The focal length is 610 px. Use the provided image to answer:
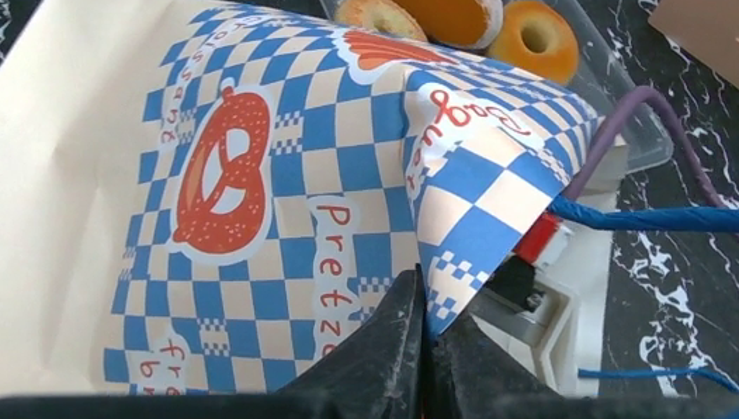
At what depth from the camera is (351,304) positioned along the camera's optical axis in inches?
6.83

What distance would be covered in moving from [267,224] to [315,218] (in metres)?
0.021

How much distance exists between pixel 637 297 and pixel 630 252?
38mm

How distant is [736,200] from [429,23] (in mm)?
311

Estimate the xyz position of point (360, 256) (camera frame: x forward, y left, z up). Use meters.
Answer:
(0.172, 0.002, -0.013)

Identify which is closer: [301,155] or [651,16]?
[301,155]

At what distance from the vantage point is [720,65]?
57.0 cm

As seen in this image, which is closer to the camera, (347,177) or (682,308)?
(347,177)

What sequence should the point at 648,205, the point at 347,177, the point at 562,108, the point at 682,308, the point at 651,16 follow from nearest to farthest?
the point at 562,108, the point at 347,177, the point at 682,308, the point at 648,205, the point at 651,16

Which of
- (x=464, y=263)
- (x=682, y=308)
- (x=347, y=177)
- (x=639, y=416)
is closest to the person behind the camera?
(x=639, y=416)

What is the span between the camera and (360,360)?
9.1 cm

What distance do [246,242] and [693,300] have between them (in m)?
0.384

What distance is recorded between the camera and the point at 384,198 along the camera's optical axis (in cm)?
16.5

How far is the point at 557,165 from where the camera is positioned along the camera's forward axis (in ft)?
0.438

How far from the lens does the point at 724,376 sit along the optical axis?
41.8cm

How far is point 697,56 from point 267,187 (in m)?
0.551

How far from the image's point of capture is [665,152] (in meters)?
0.506

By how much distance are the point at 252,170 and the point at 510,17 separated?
383 millimetres

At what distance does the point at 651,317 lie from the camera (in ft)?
1.424

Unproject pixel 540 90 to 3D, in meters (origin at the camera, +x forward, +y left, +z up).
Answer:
(0.160, -0.046, 0.032)

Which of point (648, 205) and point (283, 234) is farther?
point (648, 205)

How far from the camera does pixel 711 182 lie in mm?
504

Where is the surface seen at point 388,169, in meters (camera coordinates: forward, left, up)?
(0.164, -0.006, 0.011)
